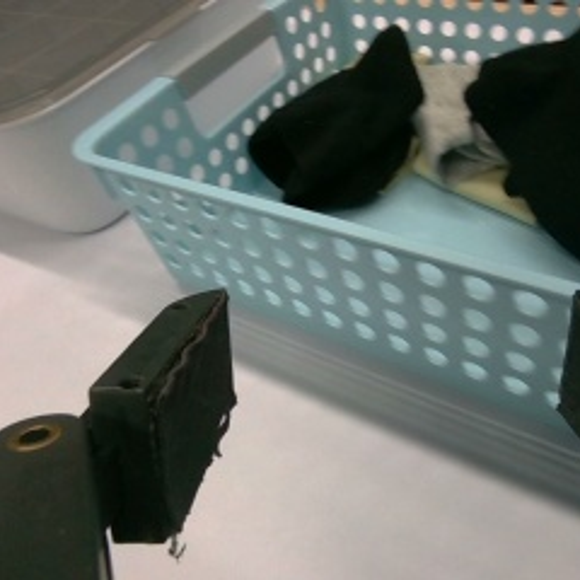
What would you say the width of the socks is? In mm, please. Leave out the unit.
92

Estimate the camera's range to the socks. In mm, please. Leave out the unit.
266

